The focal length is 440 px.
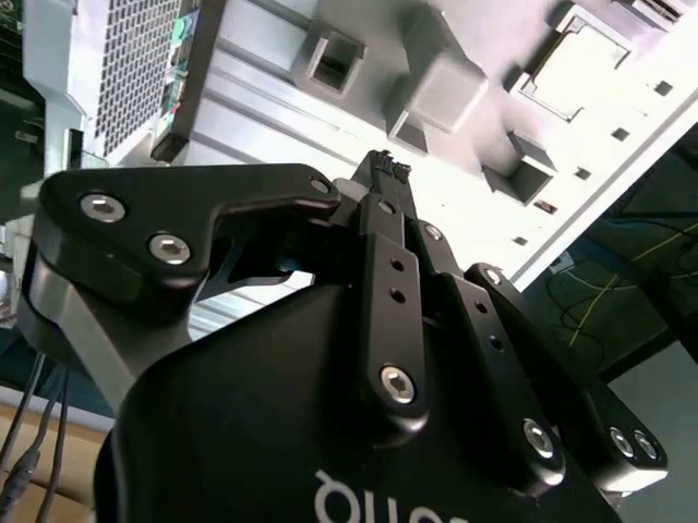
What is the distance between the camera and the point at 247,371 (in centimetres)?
6.7

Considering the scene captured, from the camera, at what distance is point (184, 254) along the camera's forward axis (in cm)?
7.5

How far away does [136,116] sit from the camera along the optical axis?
0.252 meters

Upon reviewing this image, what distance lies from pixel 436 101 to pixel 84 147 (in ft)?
0.537

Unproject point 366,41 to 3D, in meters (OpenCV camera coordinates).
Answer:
(0.014, -0.152, 0.299)

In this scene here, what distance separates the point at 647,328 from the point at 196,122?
1.783 metres

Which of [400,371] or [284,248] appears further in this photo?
[284,248]

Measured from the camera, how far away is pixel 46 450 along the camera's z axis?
895 mm

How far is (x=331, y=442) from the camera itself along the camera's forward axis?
0.064 m

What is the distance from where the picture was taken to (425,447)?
0.071 meters

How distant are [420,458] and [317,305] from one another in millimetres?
34

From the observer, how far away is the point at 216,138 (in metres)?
0.355

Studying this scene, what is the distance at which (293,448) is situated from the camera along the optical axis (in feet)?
0.199

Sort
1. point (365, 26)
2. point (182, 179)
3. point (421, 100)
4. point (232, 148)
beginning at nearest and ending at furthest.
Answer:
point (182, 179)
point (421, 100)
point (365, 26)
point (232, 148)

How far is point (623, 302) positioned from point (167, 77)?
1663mm

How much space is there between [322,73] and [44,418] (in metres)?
0.744

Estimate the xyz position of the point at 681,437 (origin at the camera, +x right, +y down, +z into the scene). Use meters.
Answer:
(1.133, 0.602, 1.447)

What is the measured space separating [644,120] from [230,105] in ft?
1.046

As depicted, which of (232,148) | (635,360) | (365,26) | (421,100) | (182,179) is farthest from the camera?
(635,360)

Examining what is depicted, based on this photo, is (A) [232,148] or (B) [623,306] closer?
(A) [232,148]

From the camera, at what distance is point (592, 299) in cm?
151.1

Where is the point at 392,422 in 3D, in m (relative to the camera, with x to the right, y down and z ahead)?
(0.007, 0.024, 0.064)

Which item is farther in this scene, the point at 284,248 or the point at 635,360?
the point at 635,360
